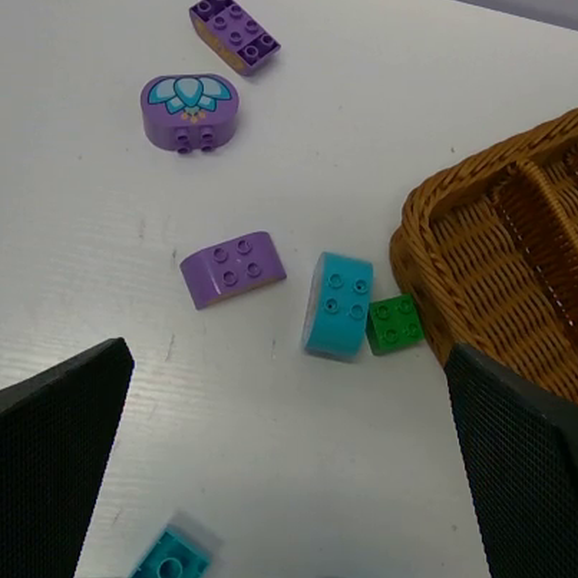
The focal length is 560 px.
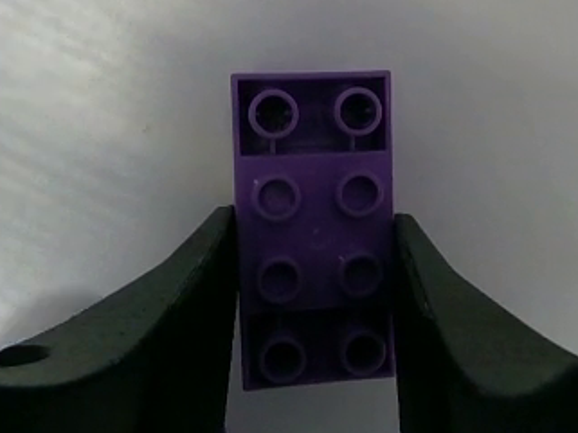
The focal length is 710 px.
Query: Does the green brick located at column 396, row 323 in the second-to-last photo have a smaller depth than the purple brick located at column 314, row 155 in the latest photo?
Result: No
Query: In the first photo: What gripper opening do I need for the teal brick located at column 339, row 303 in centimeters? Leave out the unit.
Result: 3.6
